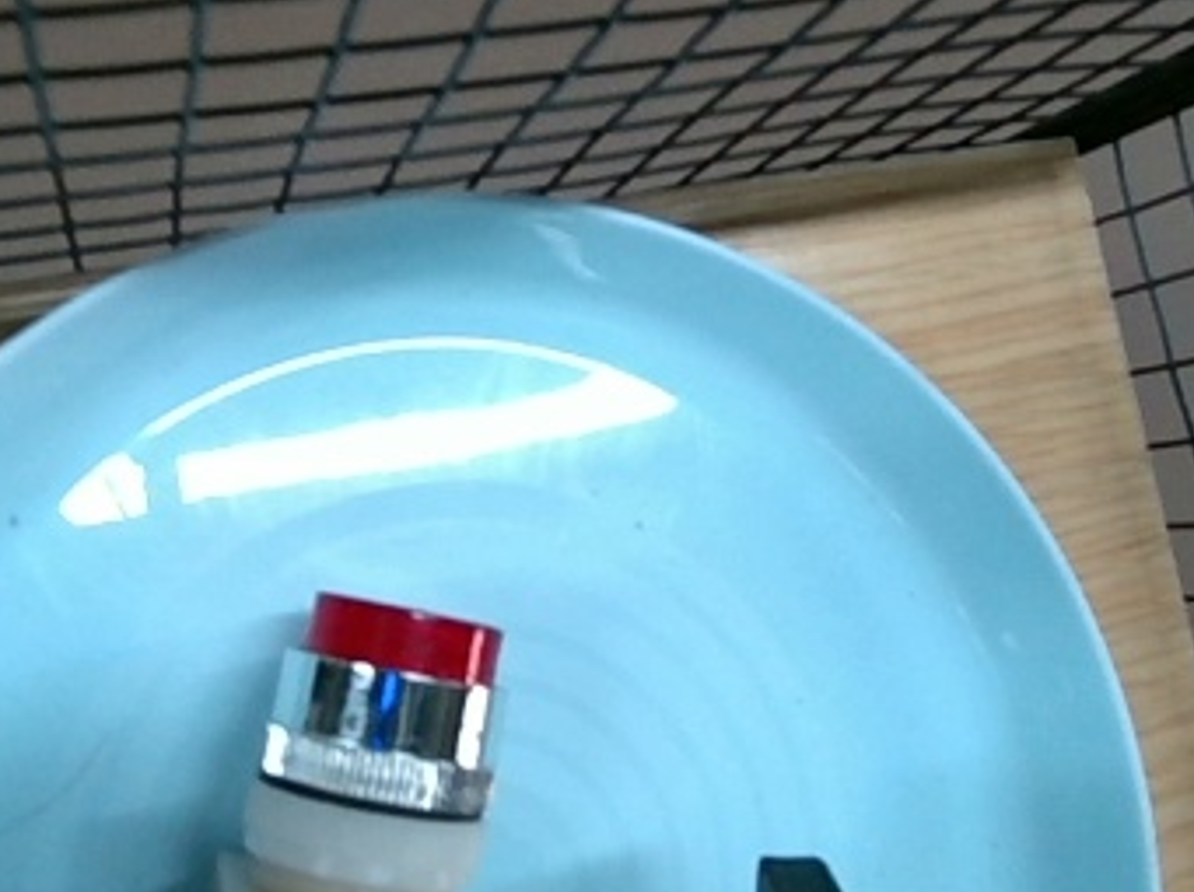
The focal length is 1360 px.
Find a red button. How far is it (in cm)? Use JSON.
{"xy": [404, 638], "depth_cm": 15.3}
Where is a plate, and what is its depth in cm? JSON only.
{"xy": [800, 627], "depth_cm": 19.6}
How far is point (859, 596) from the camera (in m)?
0.20
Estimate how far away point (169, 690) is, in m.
0.18
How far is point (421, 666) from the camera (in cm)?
15.2
